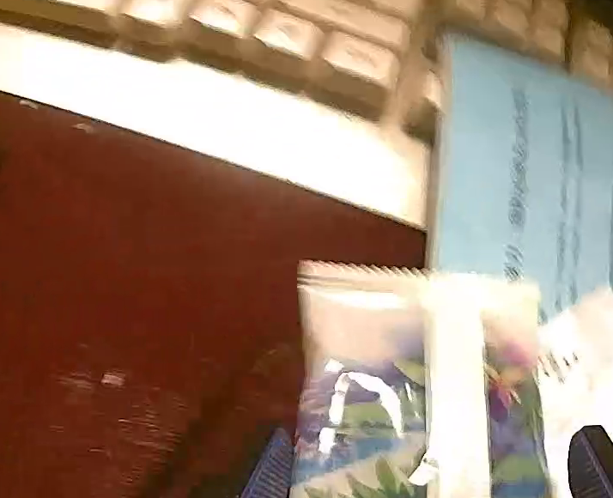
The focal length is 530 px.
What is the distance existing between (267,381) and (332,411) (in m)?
0.02

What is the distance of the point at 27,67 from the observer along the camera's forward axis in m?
0.17

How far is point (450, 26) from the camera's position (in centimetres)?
18.3

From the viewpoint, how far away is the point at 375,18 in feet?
0.58

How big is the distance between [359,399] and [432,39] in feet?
0.42

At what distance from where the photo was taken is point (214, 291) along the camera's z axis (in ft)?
0.48

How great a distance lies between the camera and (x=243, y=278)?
150 mm

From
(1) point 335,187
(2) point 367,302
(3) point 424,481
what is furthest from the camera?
(1) point 335,187

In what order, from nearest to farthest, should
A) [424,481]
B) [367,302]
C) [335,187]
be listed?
[424,481]
[367,302]
[335,187]

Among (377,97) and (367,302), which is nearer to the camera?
(367,302)

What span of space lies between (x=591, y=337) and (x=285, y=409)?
0.311 feet

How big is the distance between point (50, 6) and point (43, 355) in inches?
4.65

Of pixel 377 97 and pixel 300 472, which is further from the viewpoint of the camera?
pixel 377 97

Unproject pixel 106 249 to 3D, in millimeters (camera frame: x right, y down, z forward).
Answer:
(-58, -1, 146)

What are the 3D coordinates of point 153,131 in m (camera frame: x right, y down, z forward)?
(-0.051, -0.038, 0.167)

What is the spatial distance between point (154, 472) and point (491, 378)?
0.308 ft

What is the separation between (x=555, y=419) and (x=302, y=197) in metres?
0.10

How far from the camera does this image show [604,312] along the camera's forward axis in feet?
0.49

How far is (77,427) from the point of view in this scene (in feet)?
0.43

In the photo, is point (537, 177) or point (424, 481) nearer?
point (424, 481)

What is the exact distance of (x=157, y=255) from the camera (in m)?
0.15

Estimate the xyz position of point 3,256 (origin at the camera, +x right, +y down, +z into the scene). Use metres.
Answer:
(-0.091, -0.001, 0.140)

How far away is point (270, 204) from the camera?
164mm
